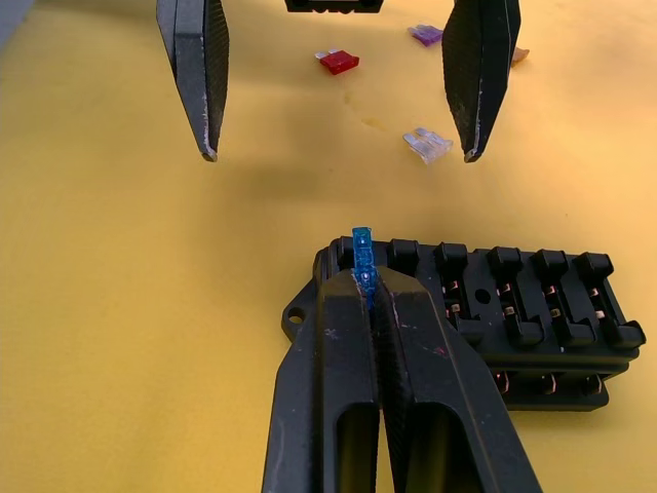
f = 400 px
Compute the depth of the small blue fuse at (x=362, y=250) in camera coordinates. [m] 0.105 metres
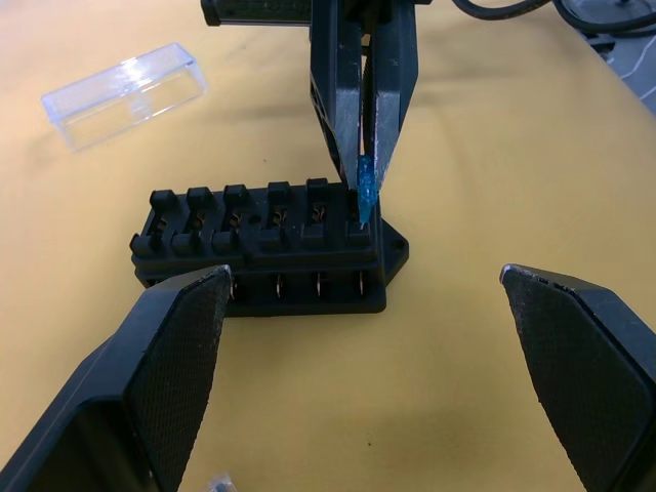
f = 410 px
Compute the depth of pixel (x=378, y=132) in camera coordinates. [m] 0.129 metres
